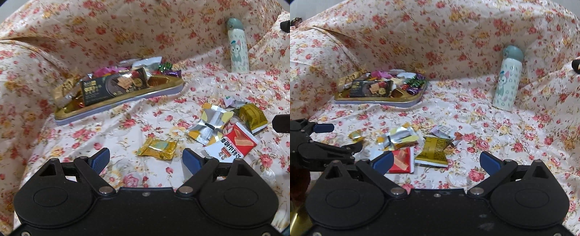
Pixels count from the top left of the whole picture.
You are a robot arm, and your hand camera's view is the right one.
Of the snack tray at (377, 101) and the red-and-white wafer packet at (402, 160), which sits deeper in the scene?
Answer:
The snack tray lies farther out.
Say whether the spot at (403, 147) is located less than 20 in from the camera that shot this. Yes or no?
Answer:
yes
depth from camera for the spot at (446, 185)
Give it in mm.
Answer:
It's about 185 mm away.
